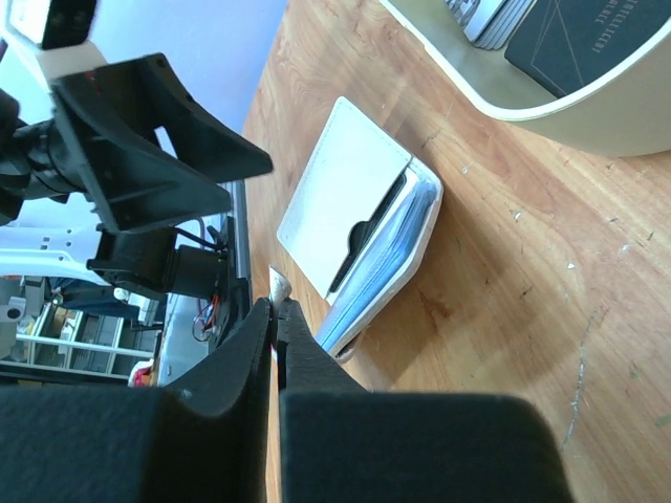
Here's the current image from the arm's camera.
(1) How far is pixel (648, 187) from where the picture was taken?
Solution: About 12.6 cm.
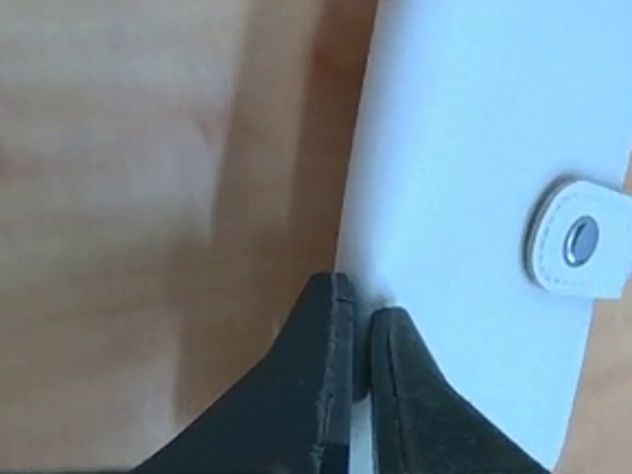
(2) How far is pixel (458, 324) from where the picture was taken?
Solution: About 15.6 cm.
